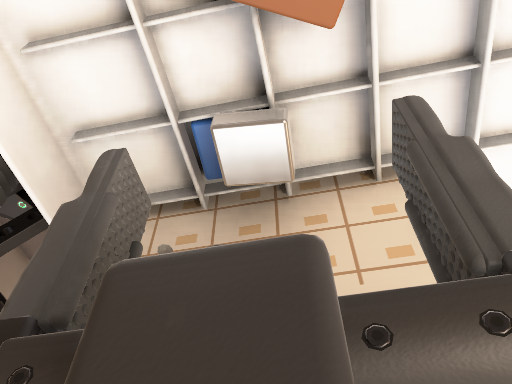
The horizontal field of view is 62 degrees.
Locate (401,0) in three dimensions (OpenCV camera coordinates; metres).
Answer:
(0.086, -0.114, 0.251)

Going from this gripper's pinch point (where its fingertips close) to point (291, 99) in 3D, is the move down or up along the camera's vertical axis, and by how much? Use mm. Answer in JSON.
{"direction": "up", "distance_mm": 47}

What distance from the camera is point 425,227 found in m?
0.12

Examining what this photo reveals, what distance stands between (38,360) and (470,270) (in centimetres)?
8.6

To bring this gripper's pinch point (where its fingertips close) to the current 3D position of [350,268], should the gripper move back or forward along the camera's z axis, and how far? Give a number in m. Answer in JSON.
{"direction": "forward", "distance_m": 0.097}

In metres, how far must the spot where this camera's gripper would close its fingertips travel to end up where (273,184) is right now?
0.16

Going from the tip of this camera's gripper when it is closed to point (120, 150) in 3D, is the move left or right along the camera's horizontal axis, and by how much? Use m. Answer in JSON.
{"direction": "left", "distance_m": 0.051}

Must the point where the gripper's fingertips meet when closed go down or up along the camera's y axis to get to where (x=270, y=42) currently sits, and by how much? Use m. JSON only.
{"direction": "up", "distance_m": 0.081}

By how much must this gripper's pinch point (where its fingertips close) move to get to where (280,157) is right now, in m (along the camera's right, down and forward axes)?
(0.014, -0.009, 0.119)

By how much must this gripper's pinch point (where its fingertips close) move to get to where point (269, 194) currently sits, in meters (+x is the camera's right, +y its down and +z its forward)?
(0.008, 0.015, 0.169)

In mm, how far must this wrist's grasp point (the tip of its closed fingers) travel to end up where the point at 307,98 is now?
130

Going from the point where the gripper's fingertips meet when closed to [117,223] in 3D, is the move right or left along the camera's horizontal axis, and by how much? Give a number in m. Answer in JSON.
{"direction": "left", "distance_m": 0.047}

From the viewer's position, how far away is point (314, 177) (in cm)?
31.4

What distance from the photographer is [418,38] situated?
0.27 metres

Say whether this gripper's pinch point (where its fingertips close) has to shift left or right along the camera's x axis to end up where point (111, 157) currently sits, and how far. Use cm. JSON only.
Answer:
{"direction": "left", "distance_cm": 5.3}

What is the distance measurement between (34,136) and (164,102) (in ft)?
0.30

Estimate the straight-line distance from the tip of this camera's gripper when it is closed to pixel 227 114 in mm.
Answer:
125

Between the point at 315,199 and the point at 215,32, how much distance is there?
13.4cm

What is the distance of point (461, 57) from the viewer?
273mm

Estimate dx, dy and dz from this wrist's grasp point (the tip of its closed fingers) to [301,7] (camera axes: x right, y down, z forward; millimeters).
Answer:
(22, -83, 64)
